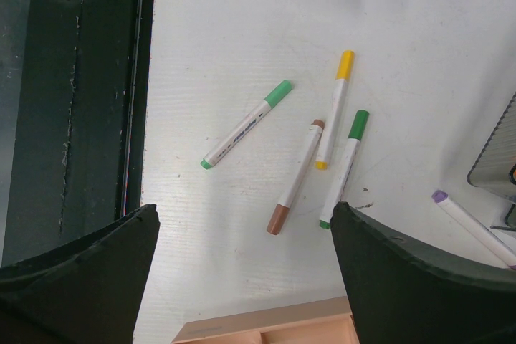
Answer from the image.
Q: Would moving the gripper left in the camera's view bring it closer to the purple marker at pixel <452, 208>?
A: No
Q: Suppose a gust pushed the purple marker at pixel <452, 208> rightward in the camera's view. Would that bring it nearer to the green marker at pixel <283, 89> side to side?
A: No
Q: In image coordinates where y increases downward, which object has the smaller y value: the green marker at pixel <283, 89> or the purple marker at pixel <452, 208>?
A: The green marker
